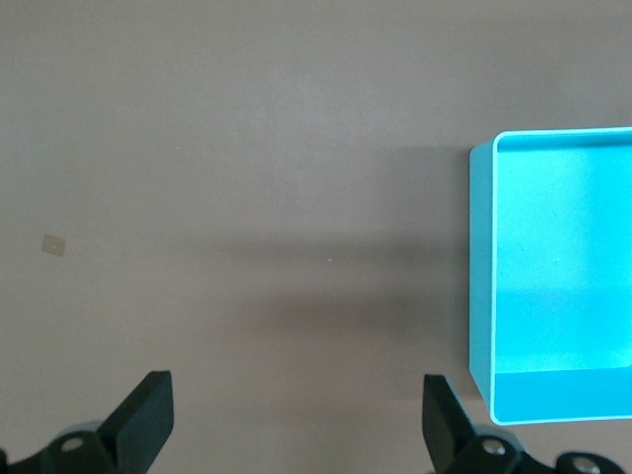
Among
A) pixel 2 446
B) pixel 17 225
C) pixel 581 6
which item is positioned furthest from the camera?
pixel 2 446

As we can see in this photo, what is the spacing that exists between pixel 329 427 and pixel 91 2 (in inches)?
24.07

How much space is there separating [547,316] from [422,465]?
0.868ft

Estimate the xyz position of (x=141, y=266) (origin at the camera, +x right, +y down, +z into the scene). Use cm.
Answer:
(-22.2, 3.8, 55.4)

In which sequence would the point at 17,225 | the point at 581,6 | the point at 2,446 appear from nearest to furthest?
the point at 581,6 < the point at 17,225 < the point at 2,446

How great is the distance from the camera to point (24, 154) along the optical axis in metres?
0.536

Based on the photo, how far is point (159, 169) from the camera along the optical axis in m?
0.535

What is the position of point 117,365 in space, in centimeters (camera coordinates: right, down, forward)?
(-26.2, 17.0, 57.4)

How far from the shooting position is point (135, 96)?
1.713ft

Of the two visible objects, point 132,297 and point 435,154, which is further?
point 132,297

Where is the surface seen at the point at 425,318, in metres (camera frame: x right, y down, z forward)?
(0.143, 0.106, 0.554)

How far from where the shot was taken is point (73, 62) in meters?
0.518

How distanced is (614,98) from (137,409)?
1.994 ft

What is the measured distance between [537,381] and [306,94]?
466 millimetres

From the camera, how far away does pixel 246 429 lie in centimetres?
58.4

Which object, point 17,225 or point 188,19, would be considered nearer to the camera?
point 188,19

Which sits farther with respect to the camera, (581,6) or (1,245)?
(1,245)

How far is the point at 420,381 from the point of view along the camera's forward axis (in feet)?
1.860

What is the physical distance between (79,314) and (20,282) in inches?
3.32

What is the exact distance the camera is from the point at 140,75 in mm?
518

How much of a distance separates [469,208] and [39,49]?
559 millimetres

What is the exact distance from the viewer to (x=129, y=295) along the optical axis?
0.560 metres

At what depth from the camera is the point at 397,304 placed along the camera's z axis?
552 millimetres
